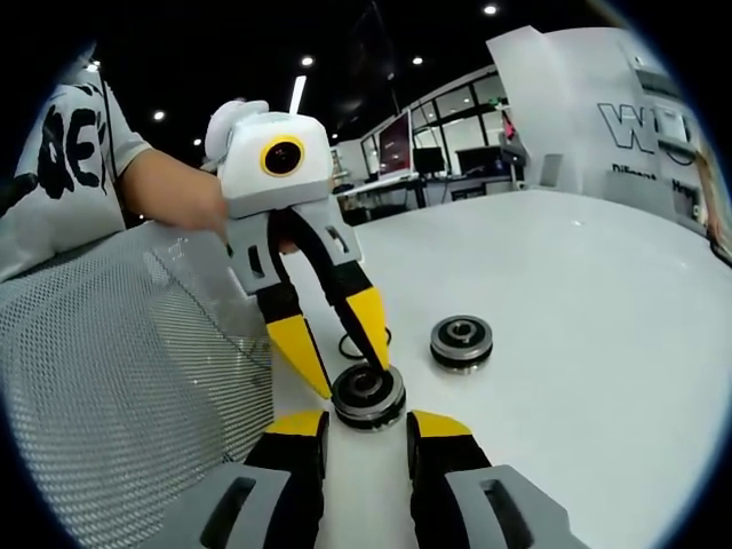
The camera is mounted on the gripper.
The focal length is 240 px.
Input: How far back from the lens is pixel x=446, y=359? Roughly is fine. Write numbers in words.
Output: fourteen centimetres
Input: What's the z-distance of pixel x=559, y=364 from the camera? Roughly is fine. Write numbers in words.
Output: twelve centimetres
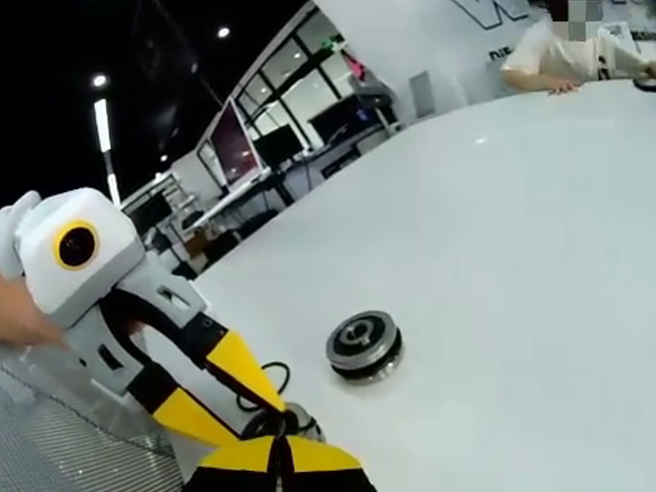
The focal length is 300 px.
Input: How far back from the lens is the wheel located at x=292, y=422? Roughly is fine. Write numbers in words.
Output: twelve centimetres
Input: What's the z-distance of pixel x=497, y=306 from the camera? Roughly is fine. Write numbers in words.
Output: fifteen centimetres
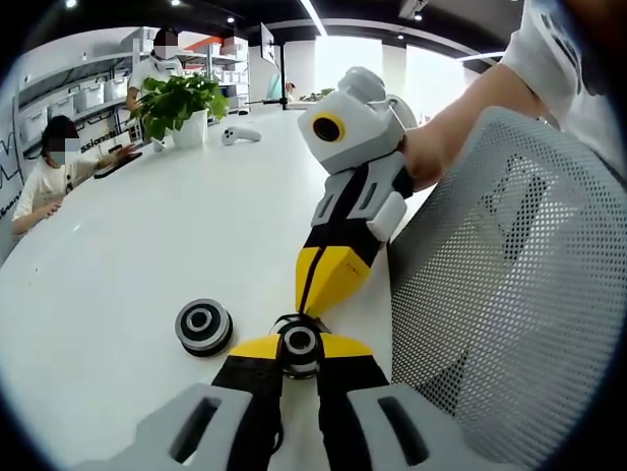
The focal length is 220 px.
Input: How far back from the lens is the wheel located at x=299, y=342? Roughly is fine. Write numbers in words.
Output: twelve centimetres
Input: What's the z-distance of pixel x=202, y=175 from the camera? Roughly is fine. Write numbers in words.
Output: thirty-nine centimetres
